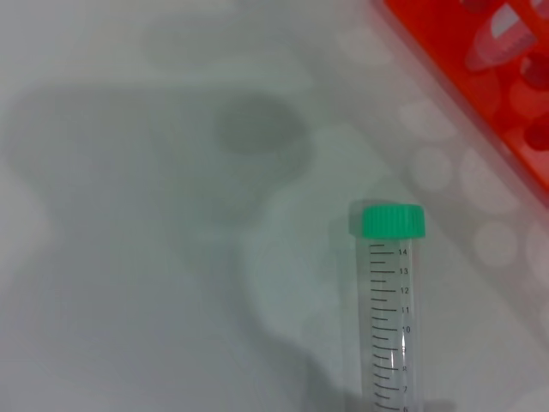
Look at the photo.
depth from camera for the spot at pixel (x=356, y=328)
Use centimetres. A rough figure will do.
It's 19 cm away.
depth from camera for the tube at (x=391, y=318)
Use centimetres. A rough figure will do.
It's 18 cm away.
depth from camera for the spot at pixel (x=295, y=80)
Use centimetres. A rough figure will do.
It's 19 cm away.
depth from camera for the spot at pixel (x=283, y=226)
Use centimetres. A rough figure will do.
It's 19 cm away.
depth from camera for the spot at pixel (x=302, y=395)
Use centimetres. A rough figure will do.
It's 18 cm away.
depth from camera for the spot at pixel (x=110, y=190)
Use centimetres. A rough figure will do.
It's 18 cm away.
